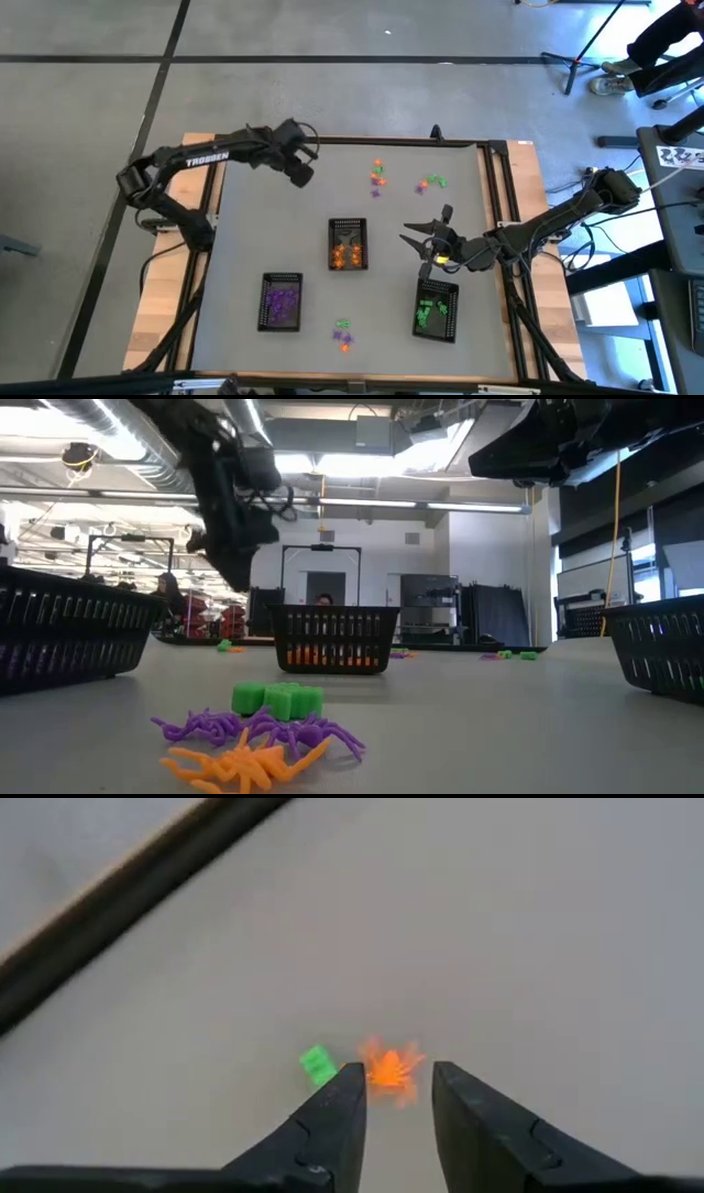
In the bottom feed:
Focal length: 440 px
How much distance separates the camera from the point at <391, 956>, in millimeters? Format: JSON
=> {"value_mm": 202}
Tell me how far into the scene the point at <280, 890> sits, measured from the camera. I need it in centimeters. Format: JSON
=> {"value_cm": 21.0}
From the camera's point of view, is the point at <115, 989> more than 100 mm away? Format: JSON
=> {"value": true}
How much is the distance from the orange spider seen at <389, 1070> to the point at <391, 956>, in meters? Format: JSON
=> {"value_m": 0.052}
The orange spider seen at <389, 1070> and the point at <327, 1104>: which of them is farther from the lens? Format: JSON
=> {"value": "orange spider seen at <389, 1070>"}
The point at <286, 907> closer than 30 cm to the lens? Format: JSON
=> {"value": true}
